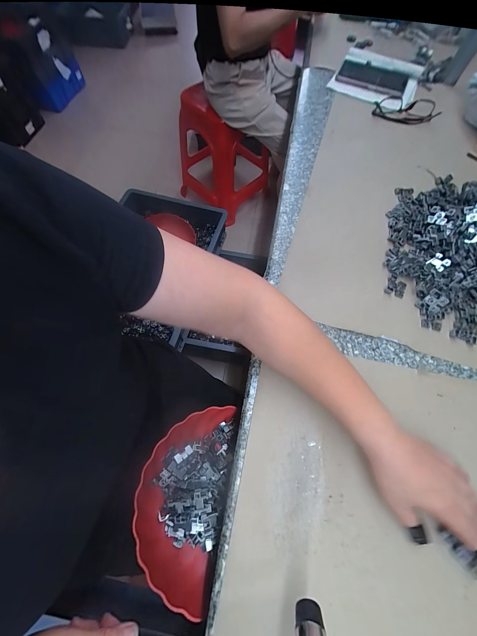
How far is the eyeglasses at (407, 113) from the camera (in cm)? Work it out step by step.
Opposite edges: (376, 117), (440, 111)
Actual span ≈ 14.4 cm
Span in pixels = √((440 − 376)² + (117 − 111)²) = 64 px
Focal length ≈ 250 px
Depth = focal length × actual span / span in pixels = 250 × 14.4 / 64 = 56.2 cm
